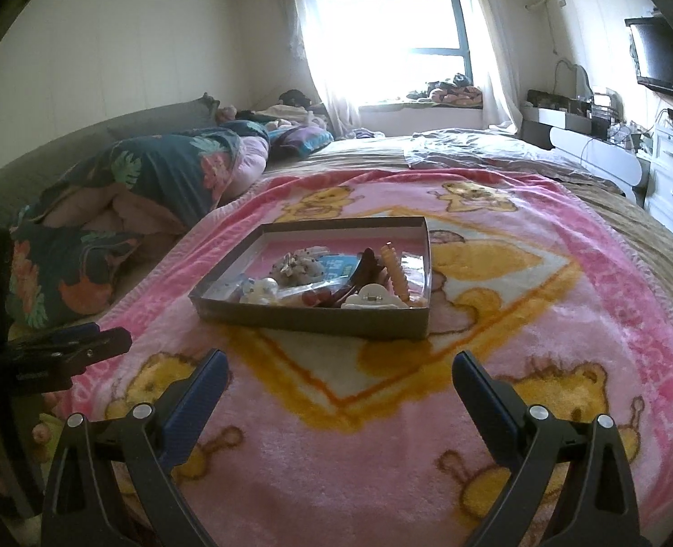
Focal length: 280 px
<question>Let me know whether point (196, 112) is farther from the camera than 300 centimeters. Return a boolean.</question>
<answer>false</answer>
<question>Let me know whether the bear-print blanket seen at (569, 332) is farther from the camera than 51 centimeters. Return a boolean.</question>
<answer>false</answer>
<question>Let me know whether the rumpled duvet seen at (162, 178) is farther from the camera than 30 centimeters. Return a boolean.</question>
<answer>true</answer>
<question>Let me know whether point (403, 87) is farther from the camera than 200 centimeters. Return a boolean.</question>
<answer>true</answer>
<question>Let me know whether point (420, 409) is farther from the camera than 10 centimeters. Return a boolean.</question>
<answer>true</answer>
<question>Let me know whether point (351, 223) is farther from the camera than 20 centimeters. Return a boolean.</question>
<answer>true</answer>
